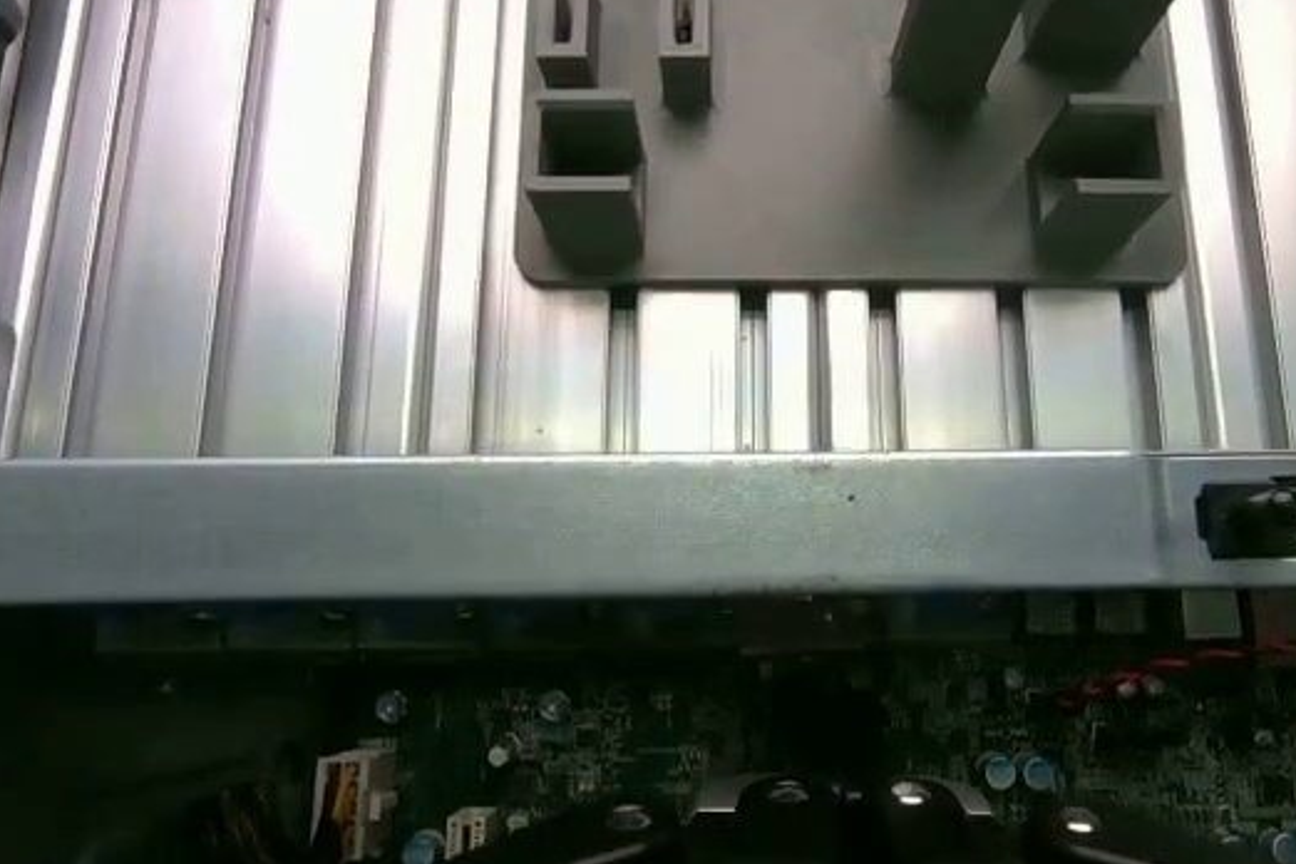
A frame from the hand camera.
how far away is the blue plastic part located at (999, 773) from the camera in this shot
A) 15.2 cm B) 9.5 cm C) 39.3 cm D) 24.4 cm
D) 24.4 cm
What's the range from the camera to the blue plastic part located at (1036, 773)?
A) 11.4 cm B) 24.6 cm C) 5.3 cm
B) 24.6 cm
